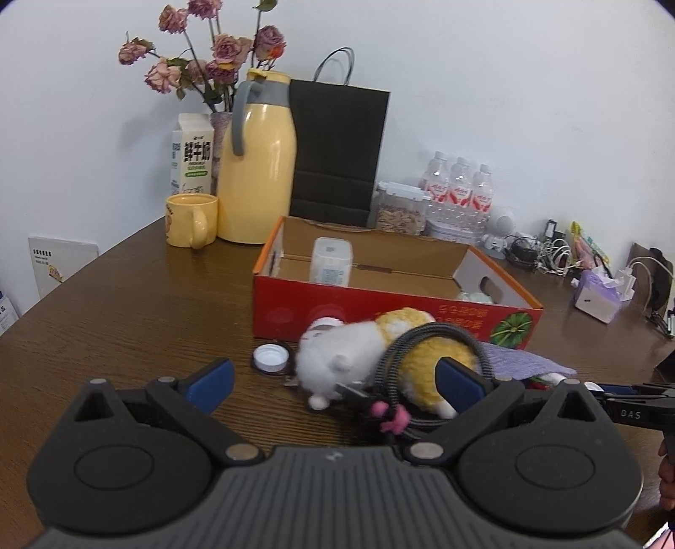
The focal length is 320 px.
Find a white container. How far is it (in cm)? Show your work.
Pixel: (331, 262)
Edge pixels: (311, 259), (352, 264)
Apparent span = √((352 − 311)² + (264 − 259)²) = 41 px
Actual span ≈ 4.4 cm
Distance from the camera = focal length × actual span ÷ apparent span = 320 × 4.4 ÷ 41 = 34.3 cm
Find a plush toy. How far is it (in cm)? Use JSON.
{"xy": [352, 346], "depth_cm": 22.1}
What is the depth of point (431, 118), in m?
0.684
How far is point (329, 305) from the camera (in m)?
0.295
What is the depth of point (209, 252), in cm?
49.2
